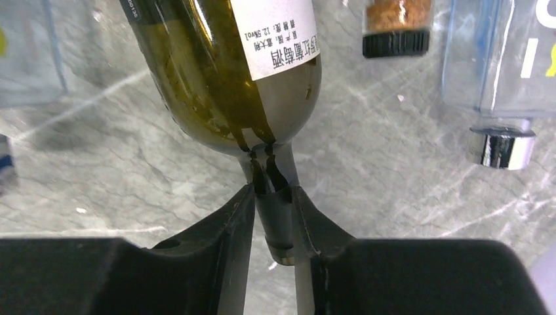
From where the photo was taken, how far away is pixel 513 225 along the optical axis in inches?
10.86

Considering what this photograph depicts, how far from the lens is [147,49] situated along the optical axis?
103 millimetres

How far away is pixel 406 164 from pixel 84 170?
0.217 meters

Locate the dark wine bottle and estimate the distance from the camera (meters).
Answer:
(223,72), 0.101 meters

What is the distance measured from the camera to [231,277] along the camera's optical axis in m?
0.082

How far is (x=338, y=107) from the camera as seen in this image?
0.192m

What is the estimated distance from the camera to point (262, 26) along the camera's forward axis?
9.6 cm

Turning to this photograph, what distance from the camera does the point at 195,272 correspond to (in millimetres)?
51

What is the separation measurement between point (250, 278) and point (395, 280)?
19.6 centimetres

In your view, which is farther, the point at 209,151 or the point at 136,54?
the point at 209,151

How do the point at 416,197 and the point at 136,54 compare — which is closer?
the point at 136,54

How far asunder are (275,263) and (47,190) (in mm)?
149

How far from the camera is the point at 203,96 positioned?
106 millimetres

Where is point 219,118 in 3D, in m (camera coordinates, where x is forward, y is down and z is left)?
(0.111, -0.015, 0.025)

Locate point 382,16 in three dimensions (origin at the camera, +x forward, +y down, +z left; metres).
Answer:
(0.119, -0.059, -0.042)

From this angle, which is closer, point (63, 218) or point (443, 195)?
point (63, 218)

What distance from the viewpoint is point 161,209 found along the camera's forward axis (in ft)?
0.578

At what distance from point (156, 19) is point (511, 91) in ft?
0.565
